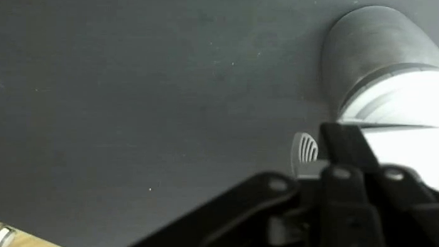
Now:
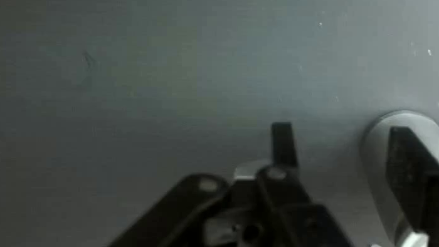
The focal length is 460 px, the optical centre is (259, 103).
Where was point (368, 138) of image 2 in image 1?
[331, 34]
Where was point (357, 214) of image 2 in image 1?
[308, 128]
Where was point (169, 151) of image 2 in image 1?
[93, 34]
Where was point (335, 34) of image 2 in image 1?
out of view
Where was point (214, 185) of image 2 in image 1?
on the gripper
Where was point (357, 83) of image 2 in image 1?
out of view
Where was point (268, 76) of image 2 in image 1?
out of view
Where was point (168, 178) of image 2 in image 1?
[92, 68]
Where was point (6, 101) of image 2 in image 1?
out of view
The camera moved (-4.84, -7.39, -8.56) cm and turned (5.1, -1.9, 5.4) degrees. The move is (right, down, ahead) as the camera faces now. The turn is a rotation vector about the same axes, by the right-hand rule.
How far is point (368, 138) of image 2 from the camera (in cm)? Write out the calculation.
Same point in image 1: (331, 34)
Lens distortion: small
Without the rotation = (331, 34) rotated by (-5.1, 1.9, -5.4) degrees = (341, 68)
Parallax in y = 68 - 138 = -70 px
Pixels from centre = 68 - 103 = -35 px
Depth = (focal length * move down - pixels from centre * move ahead) / parallax = (460 * (-7.39) - (-35) * (-8.56)) / (-70) = (-3399.4 - 299.6) / (-70) = -3699 / (-70) = 52.8 cm
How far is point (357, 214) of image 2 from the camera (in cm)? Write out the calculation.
Same point in image 1: (308, 128)
Lens distortion: small
Without the rotation = (308, 128) rotated by (-5.1, 1.9, -5.4) degrees = (328, 164)
Parallax in y = 164 - 214 = -50 px
Pixels from centre = 164 - 103 = 61 px
Depth = (focal length * move down - pixels from centre * move ahead) / parallax = (460 * (-7.39) - 61 * (-8.56)) / (-50) = (-3399.4 - (-522.16)) / (-50) = -2877.24 / (-50) = 57.5 cm
